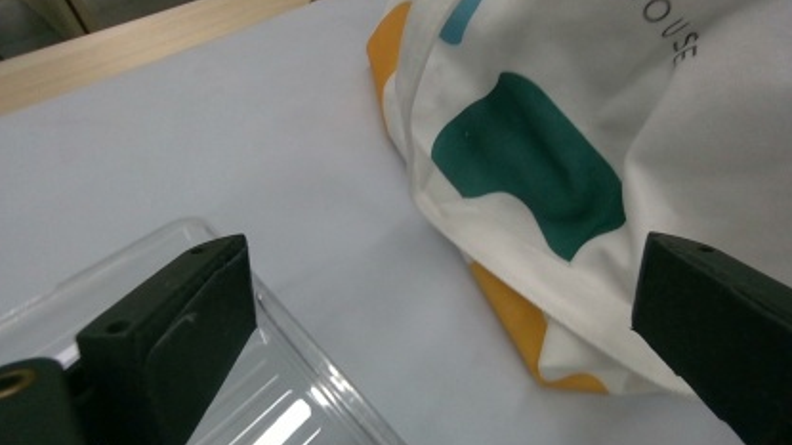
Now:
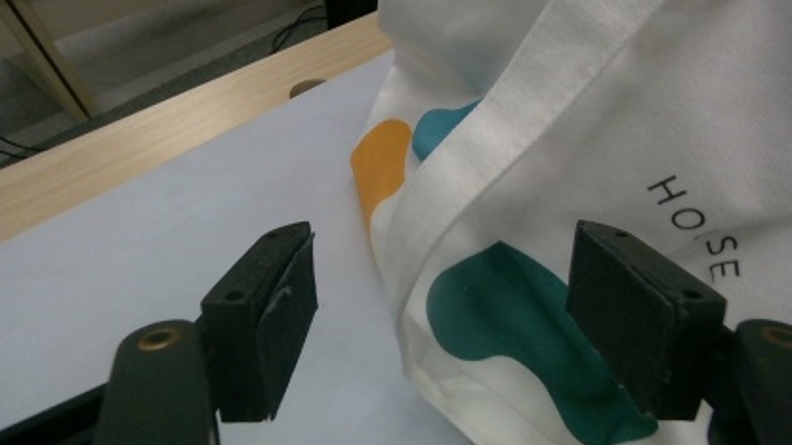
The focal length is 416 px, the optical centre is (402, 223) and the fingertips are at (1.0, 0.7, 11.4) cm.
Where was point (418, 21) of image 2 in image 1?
out of view
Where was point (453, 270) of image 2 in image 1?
[456, 119]
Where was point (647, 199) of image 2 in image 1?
out of view
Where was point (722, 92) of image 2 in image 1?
out of view
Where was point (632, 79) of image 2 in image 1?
out of view
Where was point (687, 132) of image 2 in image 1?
out of view
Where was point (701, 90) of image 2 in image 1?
out of view
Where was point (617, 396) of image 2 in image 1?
[594, 211]
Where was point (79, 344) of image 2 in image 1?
[123, 176]
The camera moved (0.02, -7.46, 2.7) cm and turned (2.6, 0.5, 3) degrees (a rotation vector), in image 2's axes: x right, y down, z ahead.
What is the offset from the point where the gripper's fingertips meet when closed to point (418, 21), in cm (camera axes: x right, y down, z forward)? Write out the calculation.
Match in image 1: out of view, so can't triangulate
Depth ≈ 22.0 cm
Right of the camera = (x − centre x) × depth ÷ focal length = (418 − 402) × 22.0 ÷ 416 = 0.8 cm
Down from the camera = (y − centre y) × depth ÷ focal length = (21 − 223) × 22.0 ÷ 416 = -10.7 cm
From the fingertips = (right, down, depth) − fingertips = (0.8, -10.7, 22.0) − (1.0, 0.7, 11.4) = (-0.2, -11.4, 10.6) cm
Between the fingers? no
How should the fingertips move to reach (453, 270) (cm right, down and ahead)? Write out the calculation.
Match in image 1: (456, 119)
Lens distortion: small
Corrected for the turn = (456, 119) rotated by (-2.6, -0.5, -3) degrees = (447, 136)
Parallax in y = 136 − 270 = -134 px
Pixels from centre = 136 − 223 = -87 px
Depth = (focal length × move down − pixels from centre × move ahead) ÷ parallax = (416 × (-7.46) − (-87) × 2.7) ÷ (-134) = (-3103.36 − (-234.9)) ÷ (-134) = -2868.46 ÷ (-134) = 21.4 cm
Right of the camera = (x − centre x) × depth ÷ focal length = (453 − 402) × 21.4 ÷ 416 = 2.6 cm
Down from the camera = (y − centre y) × depth ÷ focal length = (270 − 223) × 21.4 ÷ 416 = 2.4 cm
From the fingertips = (right, down, depth) − fingertips = (2.6, 2.4, 21.4) − (1.0, 0.7, 11.4) = (1.6, 1.7, 10.0) cm
Between the fingers? no
